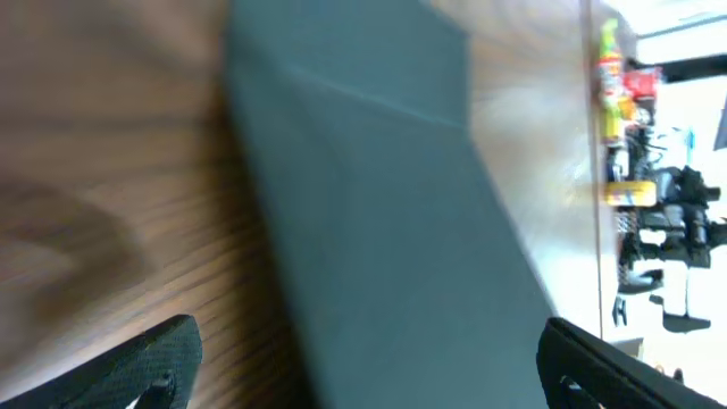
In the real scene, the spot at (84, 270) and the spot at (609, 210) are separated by 108.8 cm, point to point.
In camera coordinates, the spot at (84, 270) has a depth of 9.8 cm.
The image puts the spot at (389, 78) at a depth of 20.3 cm.
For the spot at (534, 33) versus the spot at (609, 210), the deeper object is the spot at (609, 210).
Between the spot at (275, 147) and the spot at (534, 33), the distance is 39.2 cm.
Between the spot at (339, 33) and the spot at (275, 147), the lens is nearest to the spot at (275, 147).
